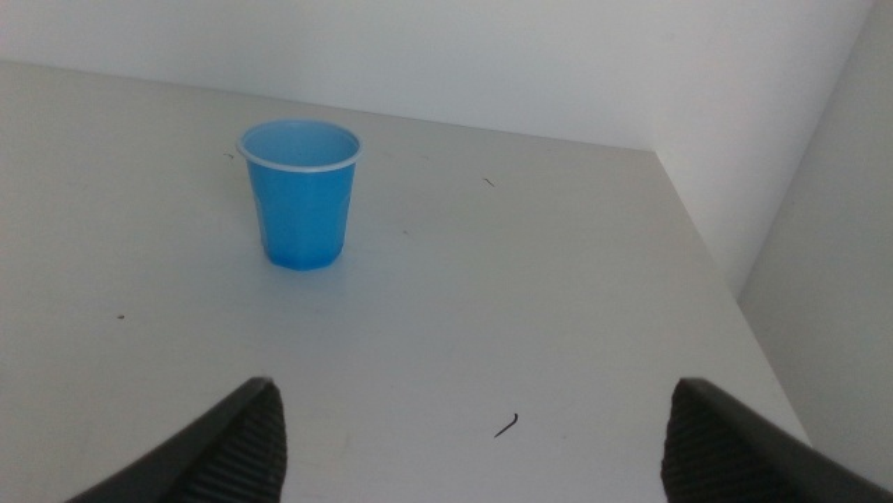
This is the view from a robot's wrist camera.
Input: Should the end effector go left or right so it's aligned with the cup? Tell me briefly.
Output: In the photo, the cup is found to the left of the gripper.
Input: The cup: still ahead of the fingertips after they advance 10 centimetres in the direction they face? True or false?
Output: True.
